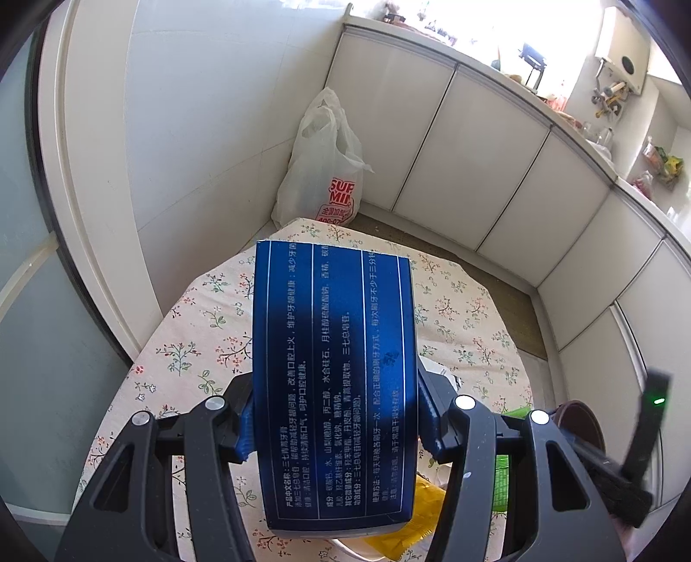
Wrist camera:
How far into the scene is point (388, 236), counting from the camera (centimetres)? Close to 104 centimetres.
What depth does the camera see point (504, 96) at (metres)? Roughly 0.59 metres.
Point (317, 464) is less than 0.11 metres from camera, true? Yep
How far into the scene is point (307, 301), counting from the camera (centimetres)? About 9 centimetres from the camera.
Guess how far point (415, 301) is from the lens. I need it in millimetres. Roughly 448 millimetres.
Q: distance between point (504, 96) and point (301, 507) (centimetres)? It's about 105 centimetres.
